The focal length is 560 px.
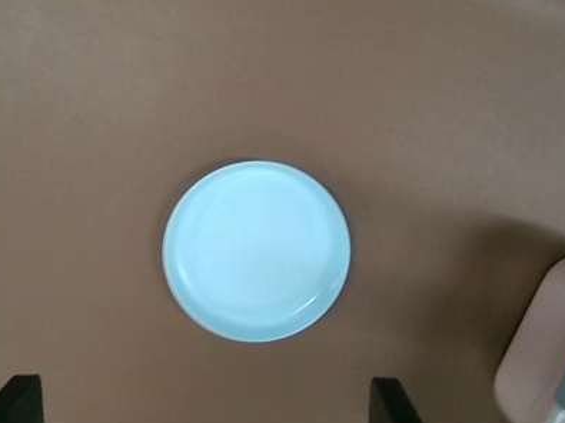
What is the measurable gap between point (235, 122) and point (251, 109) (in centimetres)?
2.0

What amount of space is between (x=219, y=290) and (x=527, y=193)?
0.334 m

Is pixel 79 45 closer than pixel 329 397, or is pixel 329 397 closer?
pixel 79 45

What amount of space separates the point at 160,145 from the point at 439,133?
0.282 metres

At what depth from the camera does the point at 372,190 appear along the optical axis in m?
0.576

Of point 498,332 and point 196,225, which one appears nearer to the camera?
point 196,225

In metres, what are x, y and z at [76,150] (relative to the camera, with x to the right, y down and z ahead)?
(-0.208, -0.061, 0.543)

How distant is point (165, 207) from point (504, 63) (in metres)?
0.370

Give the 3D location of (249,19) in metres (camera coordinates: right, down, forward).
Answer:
(-0.033, -0.188, 0.537)

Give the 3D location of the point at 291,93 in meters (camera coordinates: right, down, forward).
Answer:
(0.008, -0.118, 0.553)

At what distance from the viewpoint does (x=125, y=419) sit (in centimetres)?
59.5

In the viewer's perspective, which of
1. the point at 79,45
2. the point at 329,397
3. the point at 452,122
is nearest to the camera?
the point at 79,45

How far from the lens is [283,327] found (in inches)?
22.80

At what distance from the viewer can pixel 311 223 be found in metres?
0.569

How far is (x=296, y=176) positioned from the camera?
21.82 inches

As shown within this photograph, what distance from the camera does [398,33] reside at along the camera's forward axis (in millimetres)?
553

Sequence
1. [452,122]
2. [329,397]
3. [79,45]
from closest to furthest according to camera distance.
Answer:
[79,45] → [452,122] → [329,397]

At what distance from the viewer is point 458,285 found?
601 mm

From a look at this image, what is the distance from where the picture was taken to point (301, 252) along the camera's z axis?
0.574 metres

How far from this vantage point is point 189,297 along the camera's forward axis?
56.8 centimetres

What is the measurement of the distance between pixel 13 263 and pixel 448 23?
0.504m

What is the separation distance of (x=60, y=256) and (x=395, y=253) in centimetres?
34.8

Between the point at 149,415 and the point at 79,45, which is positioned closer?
the point at 79,45
